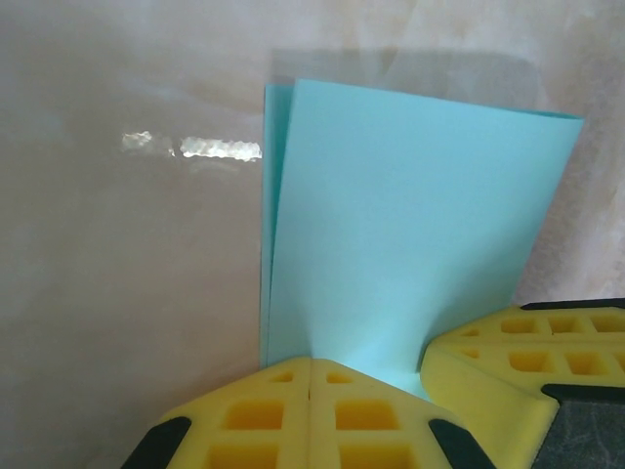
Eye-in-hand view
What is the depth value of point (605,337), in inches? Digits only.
3.6
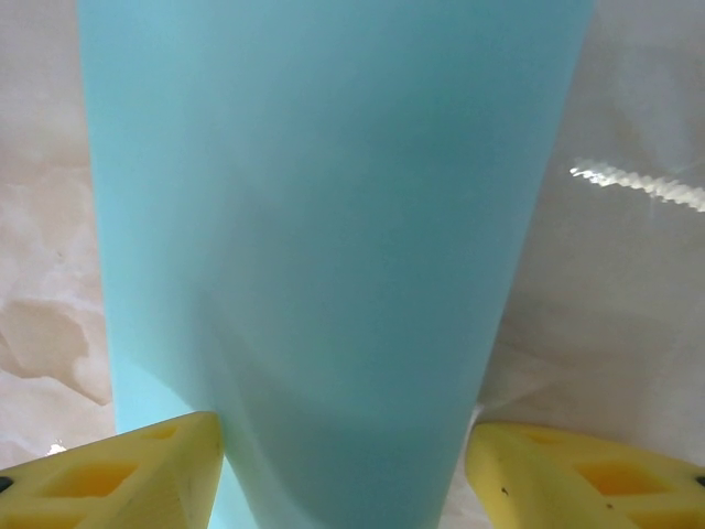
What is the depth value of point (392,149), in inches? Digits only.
2.4
